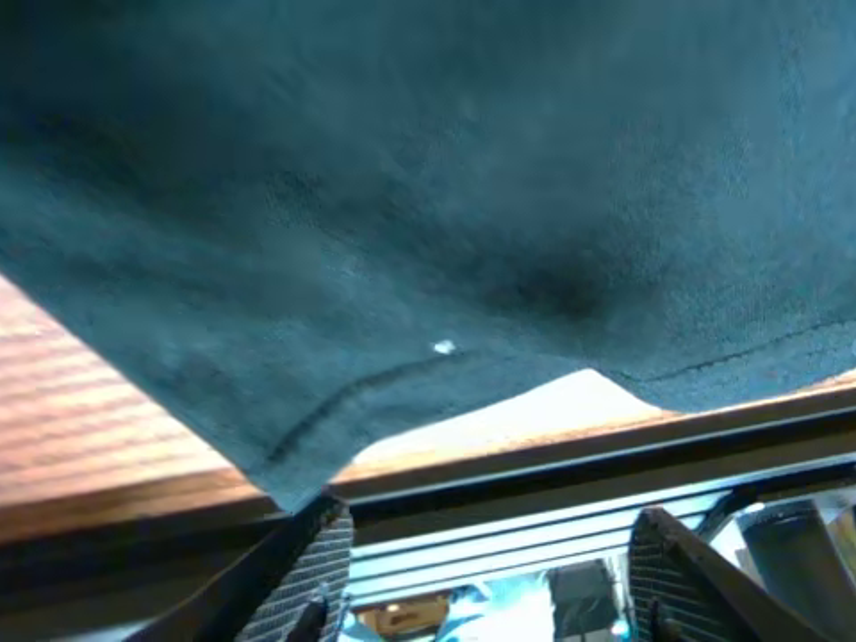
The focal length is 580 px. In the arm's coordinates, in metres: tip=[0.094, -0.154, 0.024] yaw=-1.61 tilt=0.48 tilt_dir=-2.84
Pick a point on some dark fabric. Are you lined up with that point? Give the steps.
Dark fabric: pixel (300, 188)
Spot straight below the gripper: (460, 356)
Offset right in the image: about -0.021 m
Offset up in the image: about 0.043 m
Image right, in the arm's axes = (cos(yaw), sin(yaw)) = (cos(-1.61), sin(-1.61)) = (-0.039, -0.999)
Image up, in the arm's axes = (-sin(yaw), cos(yaw)) = (0.999, -0.039)
Move = offset right * image right + offset up * image up = -0.021 * (-0.039, -0.999) + 0.043 * (0.999, -0.039) = (0.044, 0.019) m
Target = tip + move = (0.094, -0.154) + (0.044, 0.019) = (0.138, -0.135) m
Length of the move = sqrt(0.044^2 + 0.019^2) = 0.048 m
Lined up (within 0.02 m)? 0.048 >= 0.02, so no
